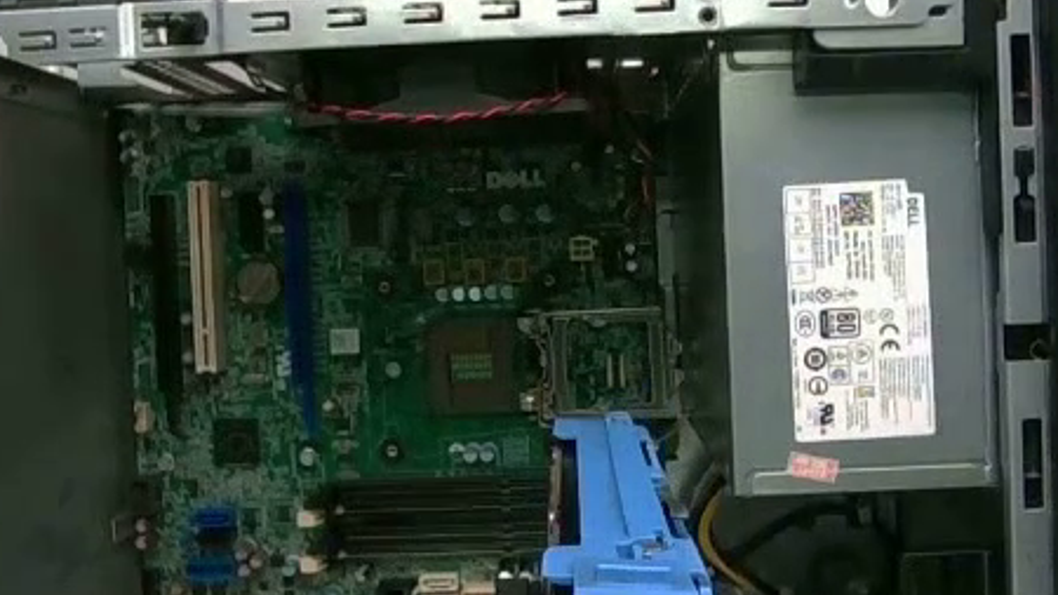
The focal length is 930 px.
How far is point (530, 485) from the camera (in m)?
0.42
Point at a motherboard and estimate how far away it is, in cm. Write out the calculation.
Location: (375, 309)
Endpoints: (136, 372), (669, 353)
Apparent span = sqrt((669 - 136)^2 + (372 - 353)^2) = 533 px
True span ≈ 24.4 cm
Distance from the camera = focal length * true span / apparent span = 930 * 24.4 / 533 = 42.6 cm
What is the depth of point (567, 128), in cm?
42.1
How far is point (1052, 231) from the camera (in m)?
0.27
